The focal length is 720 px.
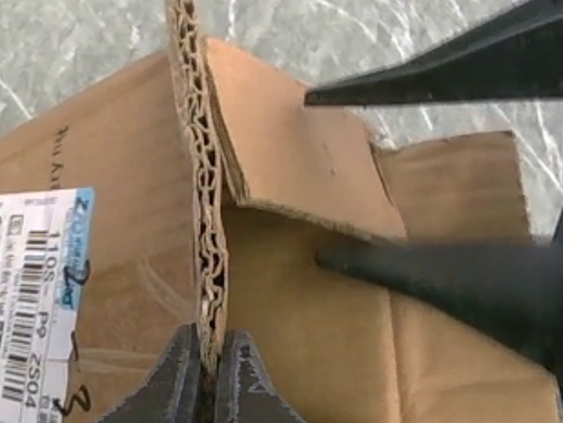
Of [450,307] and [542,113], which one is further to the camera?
[542,113]

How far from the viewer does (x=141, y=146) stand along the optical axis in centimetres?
18.4

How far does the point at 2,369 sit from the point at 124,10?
0.338 m

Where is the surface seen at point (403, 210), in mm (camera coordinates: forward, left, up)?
(264, -44, 0)

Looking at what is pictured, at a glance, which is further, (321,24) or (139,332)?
(321,24)

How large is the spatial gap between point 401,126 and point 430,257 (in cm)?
35.1

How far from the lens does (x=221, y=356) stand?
12.4cm

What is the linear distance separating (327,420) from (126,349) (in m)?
0.111

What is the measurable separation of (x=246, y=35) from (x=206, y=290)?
405 mm

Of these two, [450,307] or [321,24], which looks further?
[321,24]

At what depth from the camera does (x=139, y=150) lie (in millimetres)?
184

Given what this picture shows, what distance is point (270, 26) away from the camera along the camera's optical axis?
531 millimetres

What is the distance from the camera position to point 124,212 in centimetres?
18.0

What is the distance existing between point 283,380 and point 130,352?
0.364ft

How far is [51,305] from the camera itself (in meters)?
0.185

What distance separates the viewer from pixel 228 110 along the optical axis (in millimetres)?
192

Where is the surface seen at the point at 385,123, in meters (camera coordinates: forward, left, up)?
(0.551, -0.078, 0.066)

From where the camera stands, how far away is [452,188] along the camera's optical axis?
0.264 metres

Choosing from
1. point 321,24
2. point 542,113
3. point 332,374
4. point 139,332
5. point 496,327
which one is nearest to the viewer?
point 139,332

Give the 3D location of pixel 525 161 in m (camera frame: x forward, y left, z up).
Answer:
(0.613, -0.204, 0.041)

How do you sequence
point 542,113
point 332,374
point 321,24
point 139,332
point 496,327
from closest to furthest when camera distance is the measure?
1. point 139,332
2. point 496,327
3. point 332,374
4. point 321,24
5. point 542,113

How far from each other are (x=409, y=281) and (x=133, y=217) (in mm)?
82

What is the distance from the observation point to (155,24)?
0.484 metres
